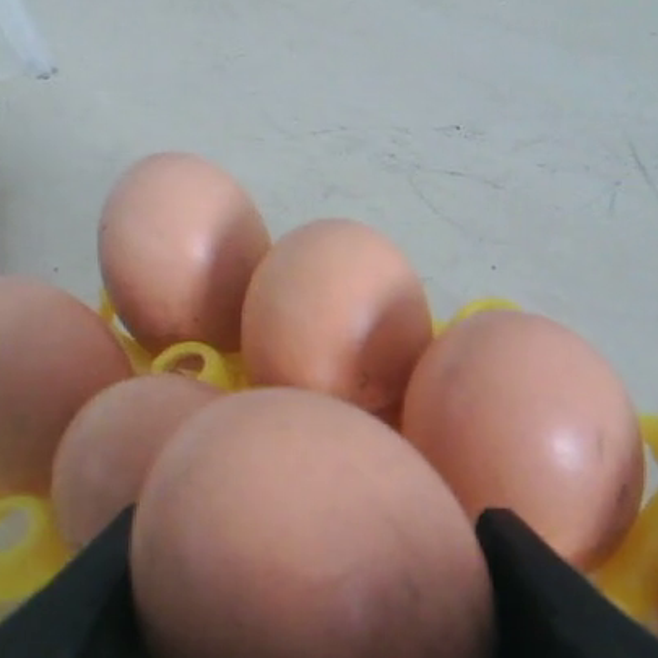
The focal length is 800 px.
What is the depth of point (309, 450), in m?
0.087
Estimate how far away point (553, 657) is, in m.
0.083
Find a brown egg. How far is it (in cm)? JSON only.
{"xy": [309, 577], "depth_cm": 8.0}
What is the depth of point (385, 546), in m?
0.083
